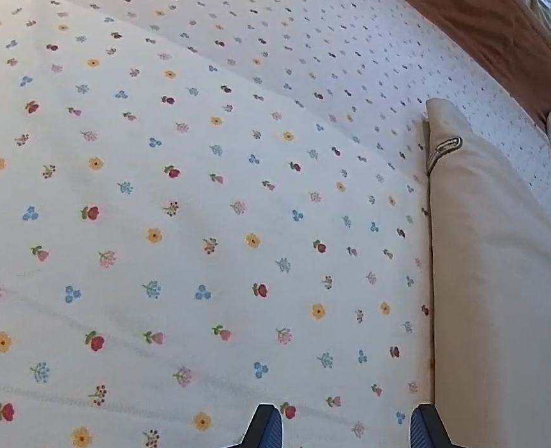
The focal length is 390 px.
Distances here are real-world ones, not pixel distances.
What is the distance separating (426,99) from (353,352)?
1.126ft

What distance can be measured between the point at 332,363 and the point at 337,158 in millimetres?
145

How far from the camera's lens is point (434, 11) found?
0.644 m

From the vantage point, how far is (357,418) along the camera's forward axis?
0.567 ft

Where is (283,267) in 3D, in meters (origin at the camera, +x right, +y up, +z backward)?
(0.004, -0.022, -0.199)

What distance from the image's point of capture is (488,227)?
243 mm

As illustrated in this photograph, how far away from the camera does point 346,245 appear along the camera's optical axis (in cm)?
22.9

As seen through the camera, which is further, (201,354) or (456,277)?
(456,277)

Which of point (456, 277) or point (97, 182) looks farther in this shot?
point (456, 277)

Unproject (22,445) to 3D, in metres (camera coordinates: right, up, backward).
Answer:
(-0.095, -0.069, -0.102)

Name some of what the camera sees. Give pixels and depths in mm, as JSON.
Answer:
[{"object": "large beige garment", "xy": [519, 316], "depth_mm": 213}, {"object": "flower-print bed sheet", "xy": [117, 188], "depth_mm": 176}]

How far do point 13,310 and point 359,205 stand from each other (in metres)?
0.205

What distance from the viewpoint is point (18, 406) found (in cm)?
10.9

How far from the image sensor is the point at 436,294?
0.239 metres

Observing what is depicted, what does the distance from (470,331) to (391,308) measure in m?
0.049

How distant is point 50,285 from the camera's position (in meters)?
0.139

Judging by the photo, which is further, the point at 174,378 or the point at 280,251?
the point at 280,251

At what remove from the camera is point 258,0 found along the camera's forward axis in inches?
13.94
